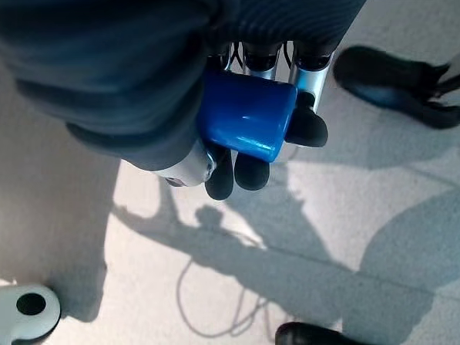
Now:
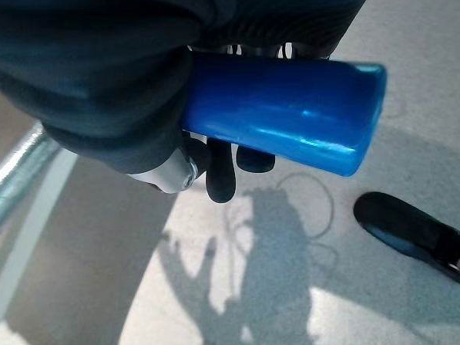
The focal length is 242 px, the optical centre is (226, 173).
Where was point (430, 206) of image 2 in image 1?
[407, 55]
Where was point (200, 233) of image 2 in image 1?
hidden
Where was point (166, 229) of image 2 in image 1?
hidden
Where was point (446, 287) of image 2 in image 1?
[421, 131]
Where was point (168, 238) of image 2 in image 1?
hidden
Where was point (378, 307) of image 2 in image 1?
[359, 162]
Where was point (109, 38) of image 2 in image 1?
on the gripper
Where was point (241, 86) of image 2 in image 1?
moved
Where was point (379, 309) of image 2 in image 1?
[360, 163]
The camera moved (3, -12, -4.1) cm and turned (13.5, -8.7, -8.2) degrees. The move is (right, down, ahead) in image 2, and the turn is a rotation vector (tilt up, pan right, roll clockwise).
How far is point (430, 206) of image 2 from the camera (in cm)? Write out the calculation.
In image 1: (407, 55)
Lens distortion: small
Without the rotation = (407, 55) rotated by (-13.5, 8.7, 8.2) degrees = (467, 138)
Shift in y = 138 - 206 = -68 px
Pixels from centre = 138 - 173 = -35 px
Depth = (focal length * move down - pixels from centre * move ahead) / shift = (242 * (-12) - (-35) * (-4.1)) / (-68) = (-2904 - 143.5) / (-68) = -3047.5 / (-68) = 44.8 cm
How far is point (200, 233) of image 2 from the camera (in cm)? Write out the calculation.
In image 1: hidden, so can't triangulate
Depth by eye ≈ 54.1 cm
